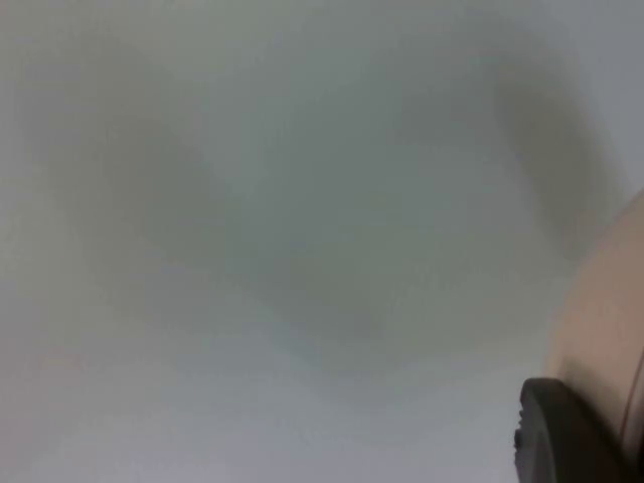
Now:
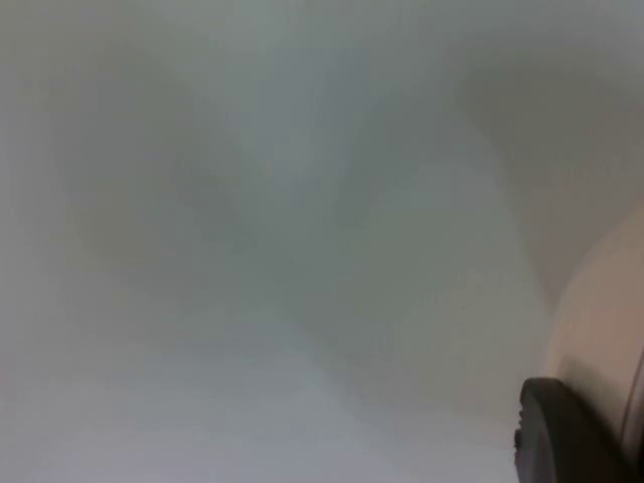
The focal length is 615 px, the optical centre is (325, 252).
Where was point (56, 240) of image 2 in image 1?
[123, 224]
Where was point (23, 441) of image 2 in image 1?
[91, 388]
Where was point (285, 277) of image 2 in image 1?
[306, 254]
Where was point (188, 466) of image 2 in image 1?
[225, 411]
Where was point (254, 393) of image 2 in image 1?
[279, 351]
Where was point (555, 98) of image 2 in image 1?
[526, 111]
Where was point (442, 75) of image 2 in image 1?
[434, 93]
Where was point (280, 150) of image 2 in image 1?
[302, 152]
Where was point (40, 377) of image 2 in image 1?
[107, 335]
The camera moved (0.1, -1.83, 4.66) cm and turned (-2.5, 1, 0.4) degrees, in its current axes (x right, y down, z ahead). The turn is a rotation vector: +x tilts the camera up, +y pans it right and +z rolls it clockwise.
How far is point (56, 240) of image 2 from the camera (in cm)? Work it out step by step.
Same point in image 1: (123, 224)
Lens distortion: small
Without the rotation = (123, 224) rotated by (2.5, -1, -0.4) degrees = (110, 198)
Disparity in x = 110 - 56 = 54 px
Pixels from centre = 110 - 325 = -215 px
Depth = (focal length × move right - pixels from centre × move ahead) / disparity = (615 × 0.1 - (-215) × 4.66) / 54 = (61.5 - (-1001.9)) / 54 = 1063.4 / 54 = 19.7 cm
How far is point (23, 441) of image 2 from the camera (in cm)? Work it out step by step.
Same point in image 1: (91, 388)
Lens distortion: small
Without the rotation = (91, 388) rotated by (2.5, -1, -0.4) degrees = (82, 363)
Disparity in y = 363 - 441 = -78 px
Pixels from centre = 363 - 252 = 111 px
Depth = (focal length × move down - pixels from centre × move ahead) / disparity = (615 × (-1.83) - 111 × 4.66) / (-78) = (-1125.45 - 517.26) / (-78) = -1642.71 / (-78) = 21.1 cm
